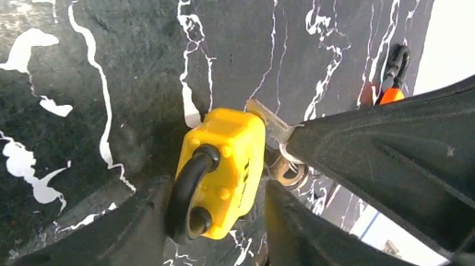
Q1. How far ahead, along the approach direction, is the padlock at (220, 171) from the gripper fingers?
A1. approximately 0.2 in

